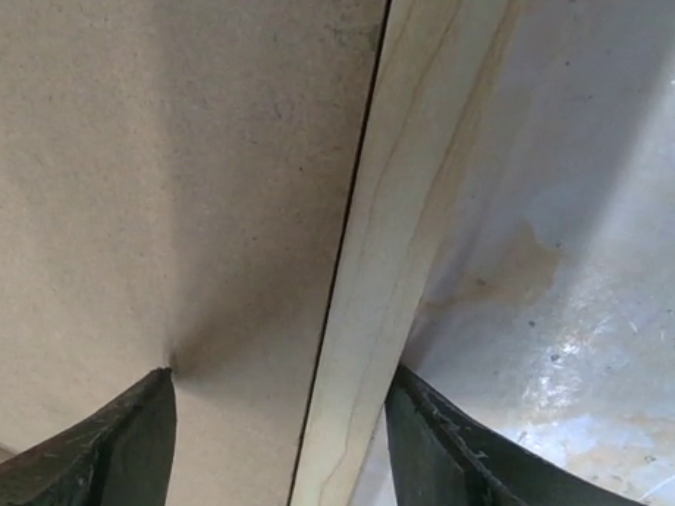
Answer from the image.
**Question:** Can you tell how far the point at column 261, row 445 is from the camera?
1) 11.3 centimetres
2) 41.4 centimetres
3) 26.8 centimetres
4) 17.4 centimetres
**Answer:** 4)

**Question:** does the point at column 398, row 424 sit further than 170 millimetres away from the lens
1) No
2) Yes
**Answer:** 1)

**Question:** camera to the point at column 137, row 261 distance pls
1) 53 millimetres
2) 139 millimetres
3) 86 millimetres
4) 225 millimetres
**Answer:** 2)

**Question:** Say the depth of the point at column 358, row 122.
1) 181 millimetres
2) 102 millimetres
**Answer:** 2)

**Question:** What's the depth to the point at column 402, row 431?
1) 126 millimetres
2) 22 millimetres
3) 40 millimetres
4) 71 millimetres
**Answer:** 1)

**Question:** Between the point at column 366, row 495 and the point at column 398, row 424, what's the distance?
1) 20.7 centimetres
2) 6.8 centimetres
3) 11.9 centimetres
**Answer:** 2)

